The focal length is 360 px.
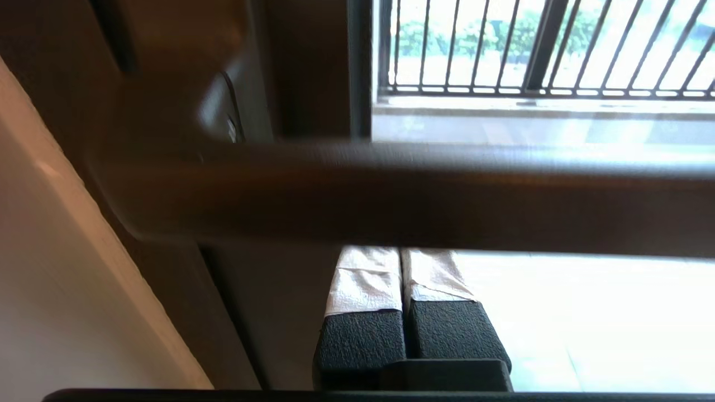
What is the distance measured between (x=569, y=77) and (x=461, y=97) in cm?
50.7

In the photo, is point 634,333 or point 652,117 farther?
point 652,117

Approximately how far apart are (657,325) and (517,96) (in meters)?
1.127

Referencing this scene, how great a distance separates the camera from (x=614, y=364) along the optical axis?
1.060 metres

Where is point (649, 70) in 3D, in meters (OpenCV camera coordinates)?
(1.355, -0.606, 1.683)

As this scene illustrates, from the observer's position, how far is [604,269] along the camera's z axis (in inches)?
52.28

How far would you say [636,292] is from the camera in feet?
4.115

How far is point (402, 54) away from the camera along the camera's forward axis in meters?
1.761

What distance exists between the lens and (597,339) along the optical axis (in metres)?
1.122

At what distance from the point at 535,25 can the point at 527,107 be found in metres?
0.357

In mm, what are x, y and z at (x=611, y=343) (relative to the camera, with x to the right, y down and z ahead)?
(781, 437, 1109)

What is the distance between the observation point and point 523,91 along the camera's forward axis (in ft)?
5.830

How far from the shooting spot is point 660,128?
1.634 meters

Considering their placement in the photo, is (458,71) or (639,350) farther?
(458,71)

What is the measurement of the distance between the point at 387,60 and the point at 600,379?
59.31 inches

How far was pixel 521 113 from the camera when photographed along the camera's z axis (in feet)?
5.693

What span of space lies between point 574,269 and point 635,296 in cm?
19.7

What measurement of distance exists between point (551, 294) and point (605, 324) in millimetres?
172

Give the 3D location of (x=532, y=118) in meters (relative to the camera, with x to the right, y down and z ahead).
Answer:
(0.823, -0.391, 1.709)

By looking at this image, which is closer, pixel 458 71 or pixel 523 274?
pixel 523 274

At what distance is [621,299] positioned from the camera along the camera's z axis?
123.1 cm
